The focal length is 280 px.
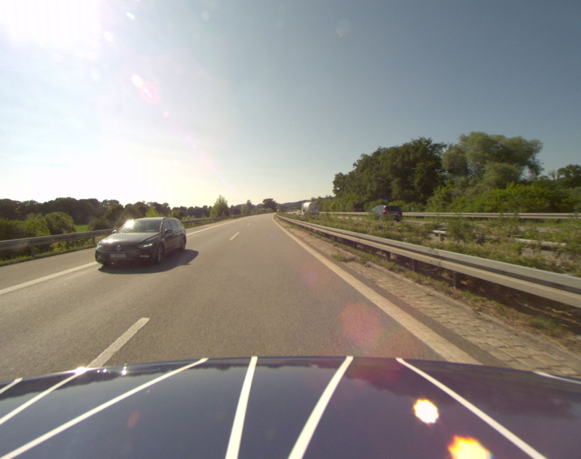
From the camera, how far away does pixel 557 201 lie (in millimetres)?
24301

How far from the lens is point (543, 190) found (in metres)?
24.7

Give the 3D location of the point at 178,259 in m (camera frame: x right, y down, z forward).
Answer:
(-4.13, 1.11, 9.90)

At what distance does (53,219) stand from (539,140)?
108 m

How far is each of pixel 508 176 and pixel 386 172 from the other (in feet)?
67.5

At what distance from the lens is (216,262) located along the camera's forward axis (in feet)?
30.4

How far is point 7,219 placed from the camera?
28.3m

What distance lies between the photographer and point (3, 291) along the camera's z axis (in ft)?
18.7

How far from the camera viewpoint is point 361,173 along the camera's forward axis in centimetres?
7126

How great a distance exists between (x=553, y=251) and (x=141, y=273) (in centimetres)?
862

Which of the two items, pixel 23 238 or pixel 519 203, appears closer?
pixel 519 203

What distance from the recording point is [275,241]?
15.7 metres

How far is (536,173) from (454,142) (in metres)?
12.5

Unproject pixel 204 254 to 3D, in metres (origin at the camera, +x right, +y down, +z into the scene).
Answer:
(-3.54, 1.00, 11.17)

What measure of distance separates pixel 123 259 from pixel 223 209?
6855cm

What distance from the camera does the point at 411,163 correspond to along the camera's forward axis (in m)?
55.1

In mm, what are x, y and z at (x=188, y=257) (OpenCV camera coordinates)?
(-4001, 1070, 10540)

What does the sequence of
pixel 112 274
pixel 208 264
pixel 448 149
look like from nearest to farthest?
pixel 112 274
pixel 208 264
pixel 448 149

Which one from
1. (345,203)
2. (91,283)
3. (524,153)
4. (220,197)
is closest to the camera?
(91,283)

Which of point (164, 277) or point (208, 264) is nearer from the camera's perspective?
point (164, 277)

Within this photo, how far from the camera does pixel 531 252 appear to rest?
497 cm

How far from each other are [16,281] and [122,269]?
2521 millimetres

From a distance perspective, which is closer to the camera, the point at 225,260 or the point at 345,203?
the point at 225,260
